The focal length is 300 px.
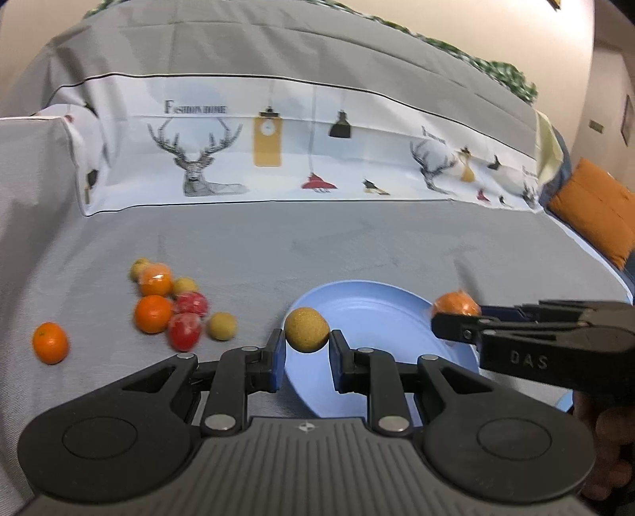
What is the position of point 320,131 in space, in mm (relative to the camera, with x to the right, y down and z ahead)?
(23, -300, 615)

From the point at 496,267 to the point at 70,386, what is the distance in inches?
25.27

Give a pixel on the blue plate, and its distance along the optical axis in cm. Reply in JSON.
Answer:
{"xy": [369, 314], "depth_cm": 32.3}

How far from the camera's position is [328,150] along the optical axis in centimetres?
64.1

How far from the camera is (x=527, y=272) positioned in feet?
1.626

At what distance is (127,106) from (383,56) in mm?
595

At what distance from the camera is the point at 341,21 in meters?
0.525

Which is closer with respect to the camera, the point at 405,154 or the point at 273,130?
the point at 273,130

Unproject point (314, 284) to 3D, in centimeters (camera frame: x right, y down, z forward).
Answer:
(0.5, 2.4, 35.9)

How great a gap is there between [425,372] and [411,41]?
2.820 ft

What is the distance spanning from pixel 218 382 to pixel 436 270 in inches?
16.61

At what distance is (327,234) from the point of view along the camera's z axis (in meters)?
0.462

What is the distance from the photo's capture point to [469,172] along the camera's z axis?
0.810m

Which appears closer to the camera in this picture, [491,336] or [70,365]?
[491,336]

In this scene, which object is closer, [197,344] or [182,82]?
[197,344]

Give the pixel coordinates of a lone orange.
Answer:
(50, 342)

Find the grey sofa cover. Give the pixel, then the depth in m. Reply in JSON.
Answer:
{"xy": [357, 246], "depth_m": 0.450}

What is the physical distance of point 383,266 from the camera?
16.49 inches

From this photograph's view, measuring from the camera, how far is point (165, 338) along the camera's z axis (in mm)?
245

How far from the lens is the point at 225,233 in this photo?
41.4cm
